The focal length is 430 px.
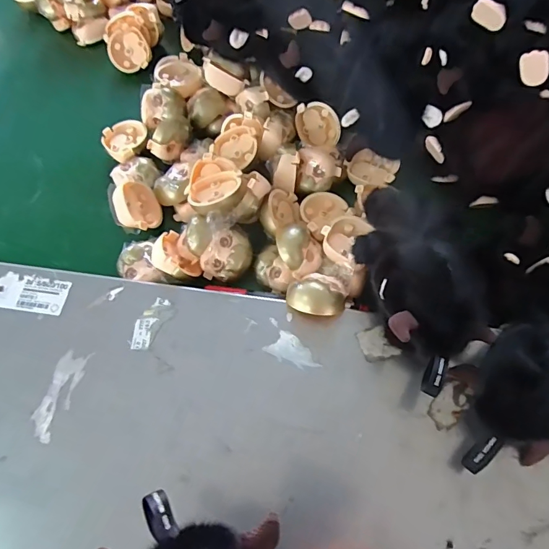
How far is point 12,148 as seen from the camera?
47.4 centimetres

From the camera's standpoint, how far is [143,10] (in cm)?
50.6

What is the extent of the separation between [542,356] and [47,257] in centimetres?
42.8

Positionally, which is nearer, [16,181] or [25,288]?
[25,288]

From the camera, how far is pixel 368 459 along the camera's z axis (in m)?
0.310

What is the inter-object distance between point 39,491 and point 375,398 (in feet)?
0.820

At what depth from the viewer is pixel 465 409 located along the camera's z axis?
1.030 feet

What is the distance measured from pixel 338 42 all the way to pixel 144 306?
304mm

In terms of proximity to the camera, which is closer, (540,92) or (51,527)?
(51,527)

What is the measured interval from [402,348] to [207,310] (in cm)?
15.7

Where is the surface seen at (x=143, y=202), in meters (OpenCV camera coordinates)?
(-0.128, -0.070, 0.427)

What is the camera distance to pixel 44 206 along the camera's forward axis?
454 millimetres

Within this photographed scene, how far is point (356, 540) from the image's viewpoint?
0.960 ft

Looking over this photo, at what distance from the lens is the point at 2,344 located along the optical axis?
0.356 meters

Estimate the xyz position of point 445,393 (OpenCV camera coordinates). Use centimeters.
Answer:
(12.6, 8.8, 31.9)

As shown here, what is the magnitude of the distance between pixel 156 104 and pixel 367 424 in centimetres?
37.1

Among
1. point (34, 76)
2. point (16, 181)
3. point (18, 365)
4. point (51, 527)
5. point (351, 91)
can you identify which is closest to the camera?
point (51, 527)

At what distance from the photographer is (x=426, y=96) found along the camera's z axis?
37.5 centimetres

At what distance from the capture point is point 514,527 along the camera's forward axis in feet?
0.926

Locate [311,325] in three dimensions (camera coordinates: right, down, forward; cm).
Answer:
(3.0, 4.1, 35.0)

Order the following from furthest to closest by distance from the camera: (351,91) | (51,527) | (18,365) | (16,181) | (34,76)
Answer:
(34,76), (16,181), (351,91), (18,365), (51,527)

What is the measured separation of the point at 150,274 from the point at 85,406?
0.400ft
